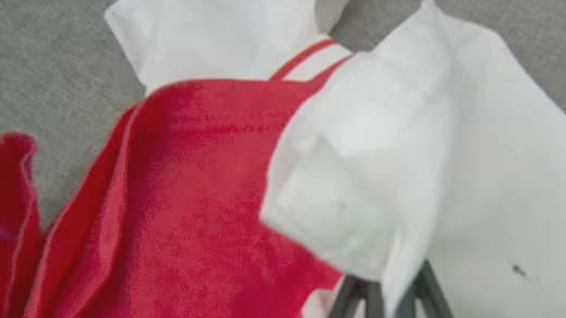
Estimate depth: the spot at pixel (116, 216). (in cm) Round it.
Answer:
Approx. 17 cm
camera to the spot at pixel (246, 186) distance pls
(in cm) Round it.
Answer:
Approx. 17 cm
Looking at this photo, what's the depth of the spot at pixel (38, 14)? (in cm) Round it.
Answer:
Approx. 24 cm
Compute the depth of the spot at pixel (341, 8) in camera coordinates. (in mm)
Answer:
Approx. 202 mm
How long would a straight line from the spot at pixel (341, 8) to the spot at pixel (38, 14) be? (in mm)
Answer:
Approx. 119 mm
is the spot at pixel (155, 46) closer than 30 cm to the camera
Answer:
Yes
